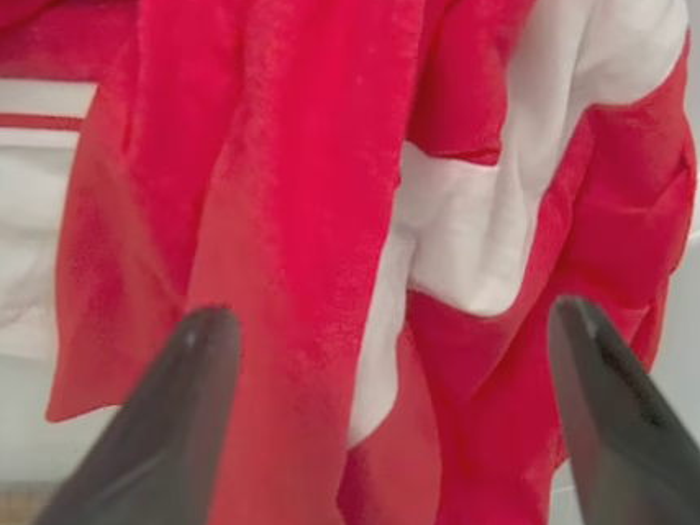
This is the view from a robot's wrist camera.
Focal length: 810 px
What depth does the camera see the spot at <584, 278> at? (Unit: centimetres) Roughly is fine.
17cm from the camera.
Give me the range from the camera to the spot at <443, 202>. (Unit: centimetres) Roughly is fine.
It's roughly 13cm from the lens.
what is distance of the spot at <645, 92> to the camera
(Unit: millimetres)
I'd say 141mm.
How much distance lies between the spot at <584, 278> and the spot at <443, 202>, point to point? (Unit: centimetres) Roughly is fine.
Around 5cm.
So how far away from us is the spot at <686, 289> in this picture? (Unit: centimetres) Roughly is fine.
About 24cm.
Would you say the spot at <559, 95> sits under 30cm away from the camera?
yes
